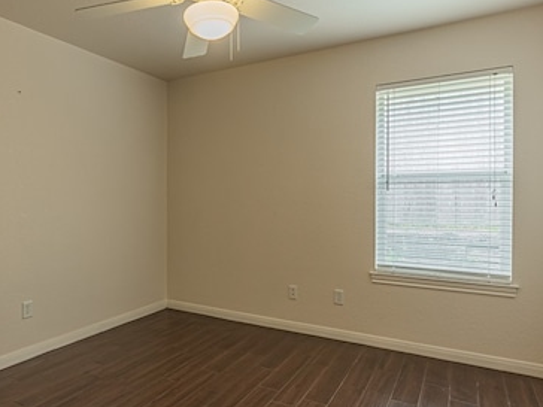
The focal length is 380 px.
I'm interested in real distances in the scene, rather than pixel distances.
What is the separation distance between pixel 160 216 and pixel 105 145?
3.43ft

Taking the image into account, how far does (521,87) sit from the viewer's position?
2858mm

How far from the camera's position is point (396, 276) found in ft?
10.6

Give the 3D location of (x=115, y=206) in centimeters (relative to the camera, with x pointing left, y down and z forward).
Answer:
(156, 3, 364)

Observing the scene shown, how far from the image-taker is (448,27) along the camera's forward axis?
10.0 ft

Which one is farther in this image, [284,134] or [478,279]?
[284,134]

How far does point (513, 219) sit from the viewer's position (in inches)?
114

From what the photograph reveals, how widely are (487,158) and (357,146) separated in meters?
0.94

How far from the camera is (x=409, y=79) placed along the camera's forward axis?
3.16m

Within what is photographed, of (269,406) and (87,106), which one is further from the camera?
(87,106)

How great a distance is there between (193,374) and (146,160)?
231 centimetres

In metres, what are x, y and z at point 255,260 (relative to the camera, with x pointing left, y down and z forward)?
(0.18, 0.57, 3.82)

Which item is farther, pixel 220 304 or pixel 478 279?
pixel 220 304

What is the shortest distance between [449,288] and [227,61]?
279 cm

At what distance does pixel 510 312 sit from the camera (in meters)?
2.89

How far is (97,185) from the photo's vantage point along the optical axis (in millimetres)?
3441

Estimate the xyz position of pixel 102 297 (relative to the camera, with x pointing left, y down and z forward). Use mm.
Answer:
(1622, 894, 3468)

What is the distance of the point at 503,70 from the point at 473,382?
2.18m

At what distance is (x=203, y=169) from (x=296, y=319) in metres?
1.82

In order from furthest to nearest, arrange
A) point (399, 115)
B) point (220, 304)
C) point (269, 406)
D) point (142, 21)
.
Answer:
point (220, 304) > point (399, 115) > point (142, 21) > point (269, 406)

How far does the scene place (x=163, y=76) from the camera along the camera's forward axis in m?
4.07

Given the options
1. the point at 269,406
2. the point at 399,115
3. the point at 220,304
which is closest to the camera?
the point at 269,406

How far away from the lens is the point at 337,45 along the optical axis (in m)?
3.40
